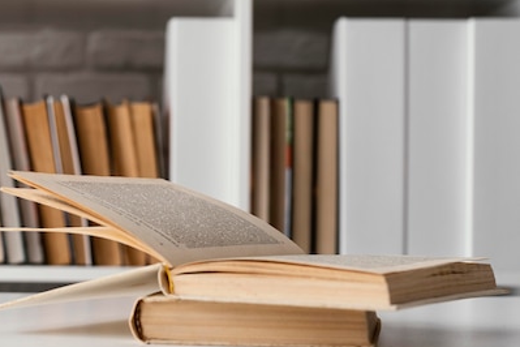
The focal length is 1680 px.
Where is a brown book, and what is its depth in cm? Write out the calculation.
Pixel: (252, 325)
Opposite edges: (129, 317), (379, 330)
Size in the image = sqrt((379 - 129)^2 + (330 - 317)^2) = 250 px
Real size: about 14.6 cm
Depth = focal length * real size / size in the image = 1680 * 14.6 / 250 = 98.1 cm
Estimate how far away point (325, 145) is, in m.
1.710
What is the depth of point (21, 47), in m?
1.993
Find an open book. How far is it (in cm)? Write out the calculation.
Pixel: (232, 251)
Opposite edges: (5, 188), (494, 294)
Size in the image = sqrt((494 - 5)^2 + (294 - 188)^2) = 500 px
Real size: about 29.8 cm
Depth = focal length * real size / size in the image = 1680 * 29.8 / 500 = 100.1 cm
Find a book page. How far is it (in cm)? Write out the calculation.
Pixel: (166, 217)
Opposite edges: (12, 175), (301, 251)
Size in the image = sqrt((301 - 12)^2 + (251 - 175)^2) = 299 px
Real size: about 18.7 cm
Depth = focal length * real size / size in the image = 1680 * 18.7 / 299 = 105.1 cm
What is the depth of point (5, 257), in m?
1.724
